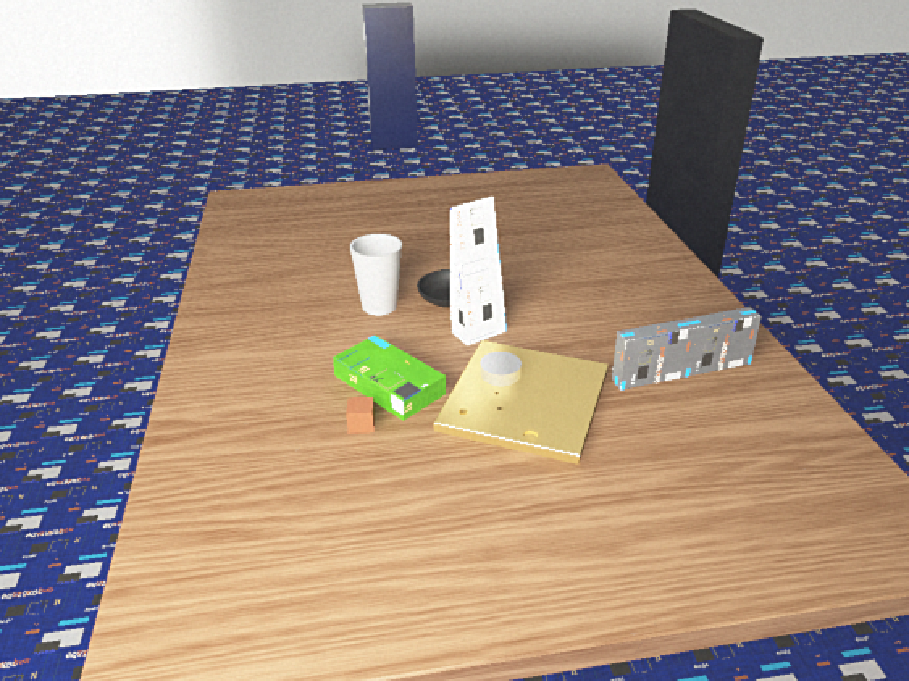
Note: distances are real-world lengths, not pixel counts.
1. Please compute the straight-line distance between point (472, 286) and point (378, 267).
0.131 meters
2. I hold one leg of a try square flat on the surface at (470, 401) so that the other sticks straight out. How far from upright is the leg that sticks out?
1°
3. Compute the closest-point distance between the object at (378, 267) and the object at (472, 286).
0.088 meters
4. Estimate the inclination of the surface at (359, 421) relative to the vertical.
1°
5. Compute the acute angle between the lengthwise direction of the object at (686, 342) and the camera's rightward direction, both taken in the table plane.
17°
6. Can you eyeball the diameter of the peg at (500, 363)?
0.048 meters
